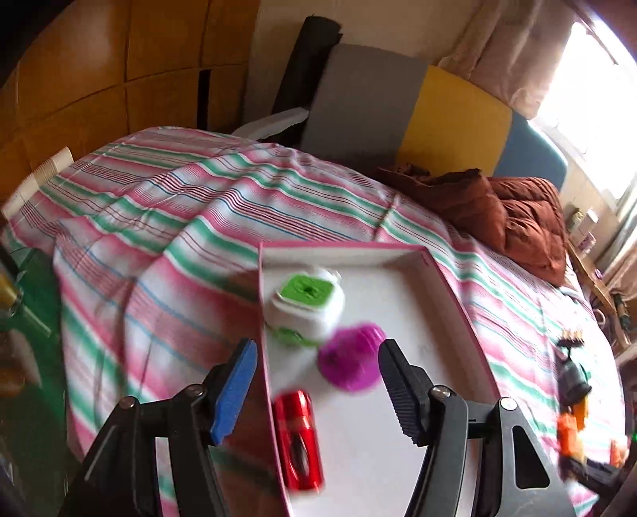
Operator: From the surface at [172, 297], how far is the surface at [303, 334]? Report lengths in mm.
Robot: Roughly 129 mm in a straight line.
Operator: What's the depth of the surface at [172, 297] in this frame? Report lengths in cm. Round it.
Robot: Estimated at 20 cm.
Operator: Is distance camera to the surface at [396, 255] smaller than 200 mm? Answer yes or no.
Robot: no
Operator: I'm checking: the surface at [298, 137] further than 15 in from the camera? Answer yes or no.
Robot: yes
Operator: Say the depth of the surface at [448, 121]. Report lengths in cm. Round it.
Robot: The camera is 65 cm from the surface at [448, 121].
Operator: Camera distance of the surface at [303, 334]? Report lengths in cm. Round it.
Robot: 16 cm, roughly.
